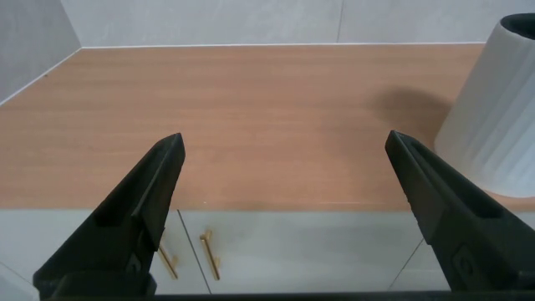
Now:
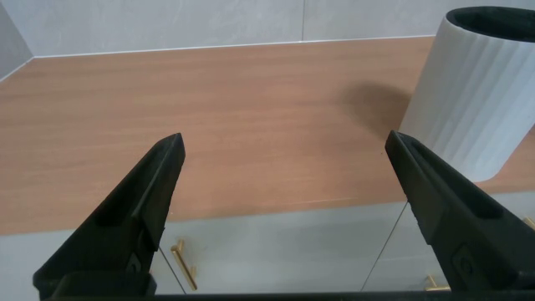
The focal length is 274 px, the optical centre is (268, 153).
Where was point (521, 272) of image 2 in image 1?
on the gripper
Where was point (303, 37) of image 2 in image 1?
[338, 38]
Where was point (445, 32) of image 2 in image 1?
[499, 38]
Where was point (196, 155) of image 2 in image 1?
[227, 149]
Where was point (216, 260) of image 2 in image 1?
[238, 254]
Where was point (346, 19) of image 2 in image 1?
[385, 22]
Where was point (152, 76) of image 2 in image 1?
[188, 70]
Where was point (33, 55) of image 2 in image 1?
[81, 46]
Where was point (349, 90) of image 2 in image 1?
[384, 95]
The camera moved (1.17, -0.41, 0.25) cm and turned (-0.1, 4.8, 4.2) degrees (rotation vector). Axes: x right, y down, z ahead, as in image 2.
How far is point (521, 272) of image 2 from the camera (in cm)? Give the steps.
Match in image 1: it moves with the camera, so can't triangulate
Estimated depth: about 6.5 cm
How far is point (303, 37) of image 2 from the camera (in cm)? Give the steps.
Match in image 1: (338, 38)
Lens distortion: small
Without the rotation = (338, 38) rotated by (0.1, -4.8, -4.2) degrees = (306, 35)
Disparity in x = 306 - 303 = 3 px, too small to triangulate
Estimated depth: about 79.2 cm
